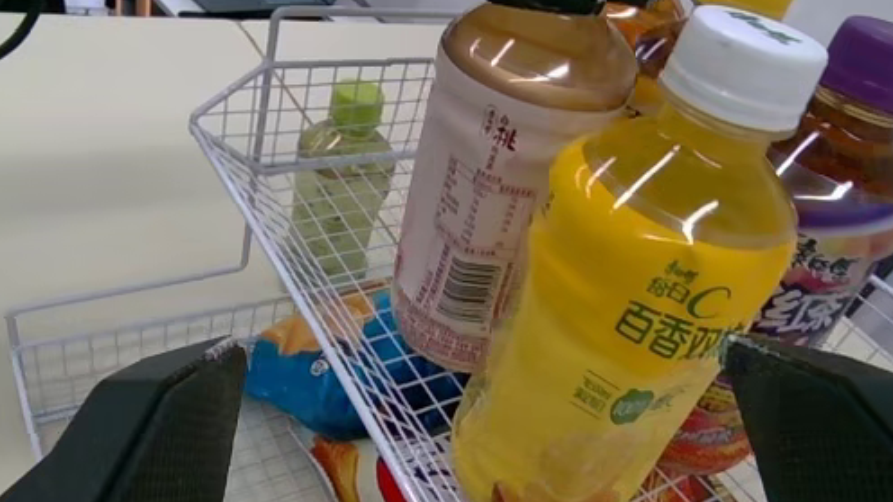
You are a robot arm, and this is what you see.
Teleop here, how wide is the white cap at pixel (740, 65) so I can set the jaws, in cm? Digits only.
3
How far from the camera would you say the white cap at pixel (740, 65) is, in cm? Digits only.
14
